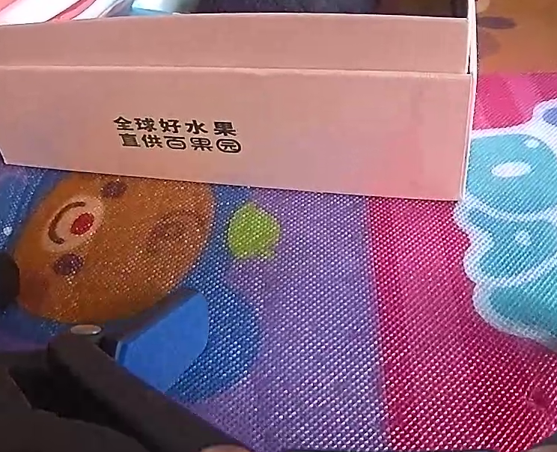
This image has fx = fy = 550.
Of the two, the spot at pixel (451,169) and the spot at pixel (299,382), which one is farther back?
It would be the spot at pixel (451,169).
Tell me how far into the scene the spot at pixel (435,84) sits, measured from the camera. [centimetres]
It's about 15.3 cm away.
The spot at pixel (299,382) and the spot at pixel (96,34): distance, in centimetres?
About 12.7 cm apart.
